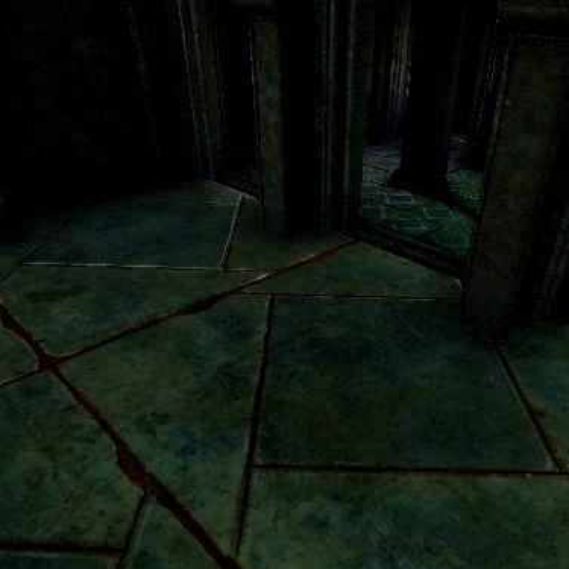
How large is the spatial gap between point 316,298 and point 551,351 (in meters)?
2.44

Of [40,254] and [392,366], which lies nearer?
[392,366]

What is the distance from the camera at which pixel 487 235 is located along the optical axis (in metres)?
4.36

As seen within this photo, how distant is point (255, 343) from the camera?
4600 mm

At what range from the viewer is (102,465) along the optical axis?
3.39 m

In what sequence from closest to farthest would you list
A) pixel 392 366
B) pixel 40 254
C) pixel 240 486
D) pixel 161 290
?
pixel 240 486
pixel 392 366
pixel 161 290
pixel 40 254

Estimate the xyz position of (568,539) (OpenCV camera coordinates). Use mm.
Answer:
(1732, 1560, 2635)

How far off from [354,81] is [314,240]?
1.98 metres

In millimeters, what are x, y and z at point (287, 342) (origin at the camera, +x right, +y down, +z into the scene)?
(44, 572, 4603)

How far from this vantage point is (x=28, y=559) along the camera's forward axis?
2.80 m

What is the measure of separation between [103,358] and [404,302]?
3.02 meters

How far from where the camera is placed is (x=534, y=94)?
372cm

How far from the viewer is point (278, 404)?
3845 millimetres

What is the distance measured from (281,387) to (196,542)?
4.83 feet

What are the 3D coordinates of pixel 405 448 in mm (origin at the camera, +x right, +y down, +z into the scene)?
(889, 1207, 3356)

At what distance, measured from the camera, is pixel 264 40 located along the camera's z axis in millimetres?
5851

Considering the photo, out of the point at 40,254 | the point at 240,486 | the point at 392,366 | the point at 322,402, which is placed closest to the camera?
the point at 240,486

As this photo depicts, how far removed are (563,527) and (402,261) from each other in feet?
12.5

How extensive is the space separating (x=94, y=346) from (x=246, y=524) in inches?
97.3

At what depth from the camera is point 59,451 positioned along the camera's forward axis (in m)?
3.52

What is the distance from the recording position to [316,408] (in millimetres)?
3775

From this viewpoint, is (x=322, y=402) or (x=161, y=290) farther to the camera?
(x=161, y=290)

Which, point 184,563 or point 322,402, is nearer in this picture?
point 184,563
